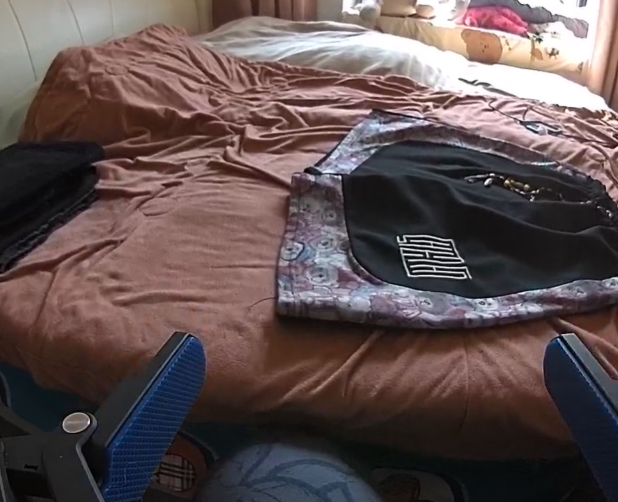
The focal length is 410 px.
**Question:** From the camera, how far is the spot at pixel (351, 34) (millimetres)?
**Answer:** Around 1461 mm.

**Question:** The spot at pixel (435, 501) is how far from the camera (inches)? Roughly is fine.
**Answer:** Approximately 15 in.

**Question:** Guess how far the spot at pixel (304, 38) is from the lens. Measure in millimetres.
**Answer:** Its depth is about 1364 mm.

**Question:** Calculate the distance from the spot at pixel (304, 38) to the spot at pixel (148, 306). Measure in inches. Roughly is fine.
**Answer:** The distance is about 51 in.

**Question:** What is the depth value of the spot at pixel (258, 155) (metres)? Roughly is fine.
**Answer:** 0.72 m.

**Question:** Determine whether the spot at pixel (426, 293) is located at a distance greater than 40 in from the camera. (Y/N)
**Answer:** N

